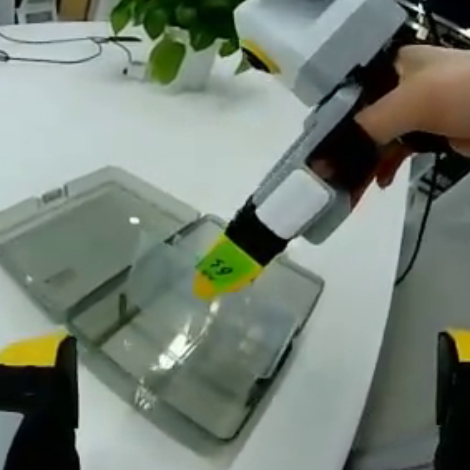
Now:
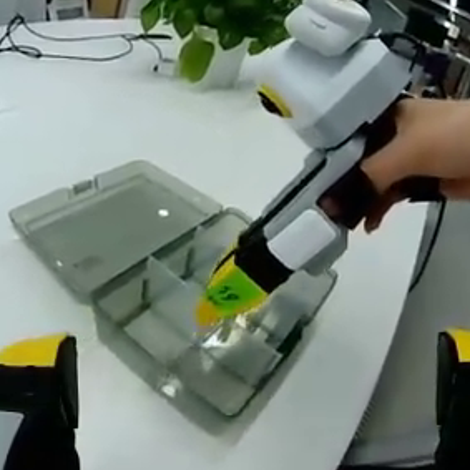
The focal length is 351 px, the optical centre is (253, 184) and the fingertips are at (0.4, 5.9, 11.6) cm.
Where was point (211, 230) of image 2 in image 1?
[189, 238]
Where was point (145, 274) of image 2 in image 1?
[123, 287]
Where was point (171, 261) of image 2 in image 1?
[150, 272]
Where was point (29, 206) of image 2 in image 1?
out of view
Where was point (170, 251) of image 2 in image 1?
[147, 262]
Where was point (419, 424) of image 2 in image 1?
[414, 432]
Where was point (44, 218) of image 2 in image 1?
[12, 230]
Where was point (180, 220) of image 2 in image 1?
[155, 228]
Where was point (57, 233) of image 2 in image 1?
[26, 246]
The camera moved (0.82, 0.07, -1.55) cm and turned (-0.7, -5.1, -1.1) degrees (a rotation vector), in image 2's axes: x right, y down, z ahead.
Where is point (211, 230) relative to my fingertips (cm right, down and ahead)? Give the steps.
Match in image 1: (189, 238)
Lens distortion: small
With the camera's turn undone = (189, 238) rotated by (0.7, 5.1, 1.1) degrees = (220, 232)
Disparity in x = 220 − 211 = 9 px, too small to triangulate
Estimated depth ≈ 30.1 cm
Right of the camera = (x − centre x) × depth ÷ focal length = (211 − 253) × 30.1 ÷ 351 = -3.6 cm
Down from the camera = (y − centre y) × depth ÷ focal length = (230 − 184) × 30.1 ÷ 351 = 3.9 cm
Offset = (right, down, depth) − fingertips = (-3.6, 3.9, 30.1) − (0.4, 5.9, 11.6) = (-4.0, -2.0, 18.5) cm
Between the fingers? no
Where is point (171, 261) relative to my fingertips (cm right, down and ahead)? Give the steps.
Match in image 1: (150, 272)
Lens distortion: too large to triangulate
Estimated depth ≈ 26.8 cm
Right of the camera ≈ -6.4 cm
Down from the camera ≈ 6.1 cm
Offset = (right, down, depth) − fingertips = (-6.4, 6.1, 26.8) − (0.4, 5.9, 11.6) = (-6.8, 0.2, 15.2) cm
Between the fingers? no
